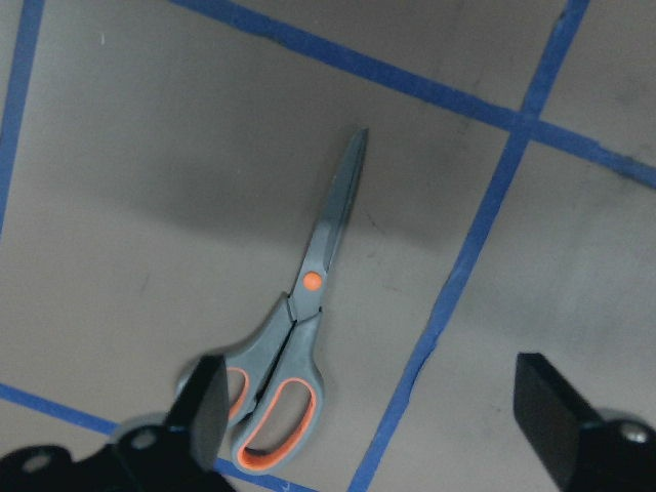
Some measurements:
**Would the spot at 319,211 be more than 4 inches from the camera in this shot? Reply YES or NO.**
YES

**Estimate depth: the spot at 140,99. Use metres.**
about 0.233 metres

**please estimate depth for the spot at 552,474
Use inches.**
about 4.7 inches

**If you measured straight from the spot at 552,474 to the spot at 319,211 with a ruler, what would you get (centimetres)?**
about 15.7 centimetres

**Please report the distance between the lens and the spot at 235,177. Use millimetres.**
about 240 millimetres

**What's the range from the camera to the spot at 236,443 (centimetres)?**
about 27.2 centimetres

